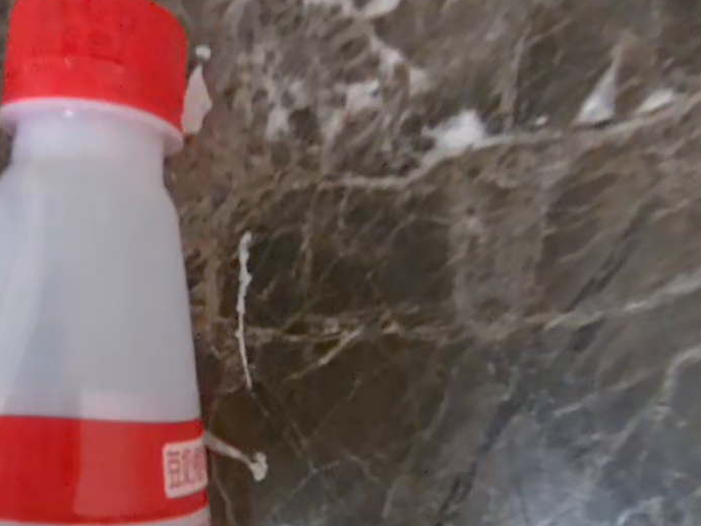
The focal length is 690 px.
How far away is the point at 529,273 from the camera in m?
0.133

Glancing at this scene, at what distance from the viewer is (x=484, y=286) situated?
5.22 inches

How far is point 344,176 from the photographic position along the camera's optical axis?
0.132 m

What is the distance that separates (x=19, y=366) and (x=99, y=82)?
0.043 metres

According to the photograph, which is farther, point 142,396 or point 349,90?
point 349,90

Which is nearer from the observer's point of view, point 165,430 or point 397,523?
point 165,430

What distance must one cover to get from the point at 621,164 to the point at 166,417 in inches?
3.43

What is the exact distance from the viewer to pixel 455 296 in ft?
0.434

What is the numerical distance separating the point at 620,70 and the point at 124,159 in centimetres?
8.4

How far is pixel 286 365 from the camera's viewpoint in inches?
5.18

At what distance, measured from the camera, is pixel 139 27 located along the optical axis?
109mm

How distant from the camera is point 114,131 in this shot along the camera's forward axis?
10.8 cm

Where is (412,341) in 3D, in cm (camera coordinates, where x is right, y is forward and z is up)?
(1.0, 13.2, -1.4)

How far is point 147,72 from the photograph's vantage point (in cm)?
10.9

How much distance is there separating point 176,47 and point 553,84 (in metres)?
0.065

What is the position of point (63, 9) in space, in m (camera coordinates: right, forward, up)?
(-0.045, 0.105, 0.037)

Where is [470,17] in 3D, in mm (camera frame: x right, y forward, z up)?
(19, 133, 38)

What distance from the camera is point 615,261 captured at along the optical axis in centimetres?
13.3

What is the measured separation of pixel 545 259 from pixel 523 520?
4.5 centimetres

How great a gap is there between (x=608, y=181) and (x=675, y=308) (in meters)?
0.023
